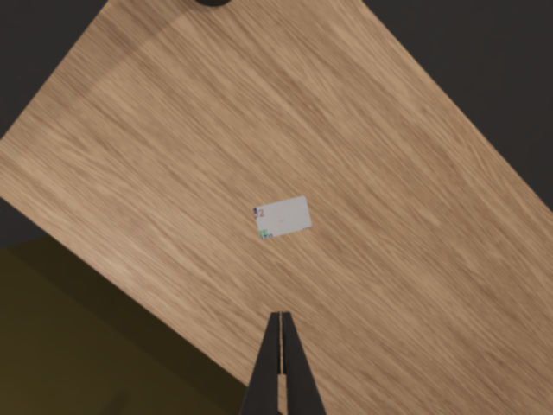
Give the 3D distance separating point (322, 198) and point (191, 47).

29.6 centimetres

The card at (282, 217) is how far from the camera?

39.4 centimetres

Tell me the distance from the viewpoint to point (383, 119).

37.8 centimetres

